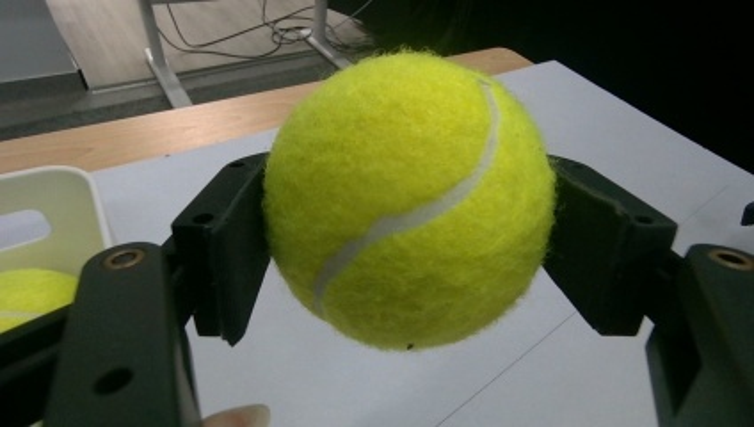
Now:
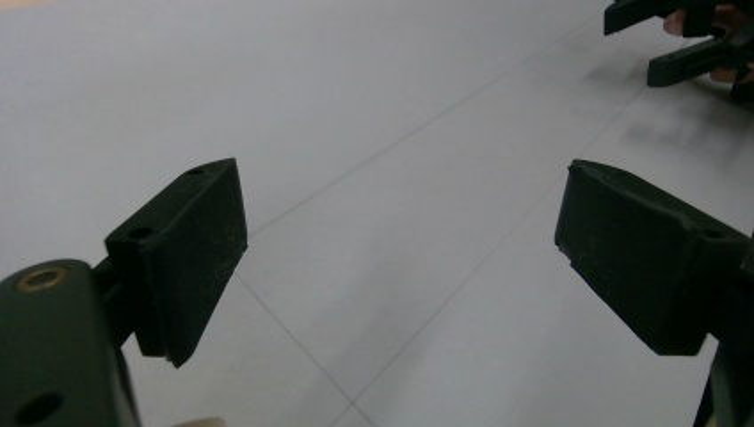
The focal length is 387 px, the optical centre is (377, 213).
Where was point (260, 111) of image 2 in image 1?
hidden
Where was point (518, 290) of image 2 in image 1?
out of view
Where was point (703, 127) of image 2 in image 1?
out of view
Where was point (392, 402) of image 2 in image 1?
out of view
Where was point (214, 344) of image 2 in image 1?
out of view
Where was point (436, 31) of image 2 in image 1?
hidden
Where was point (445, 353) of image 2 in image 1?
out of view
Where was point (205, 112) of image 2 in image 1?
hidden
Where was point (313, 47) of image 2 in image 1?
hidden
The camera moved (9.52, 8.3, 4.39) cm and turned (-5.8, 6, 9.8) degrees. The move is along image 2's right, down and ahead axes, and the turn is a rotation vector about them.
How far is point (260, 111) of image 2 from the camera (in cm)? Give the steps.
In image 1: hidden, so can't triangulate
Depth ~ 25.9 cm
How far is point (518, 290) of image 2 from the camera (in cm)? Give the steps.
In image 1: out of view, so can't triangulate
Depth ~ 19.5 cm
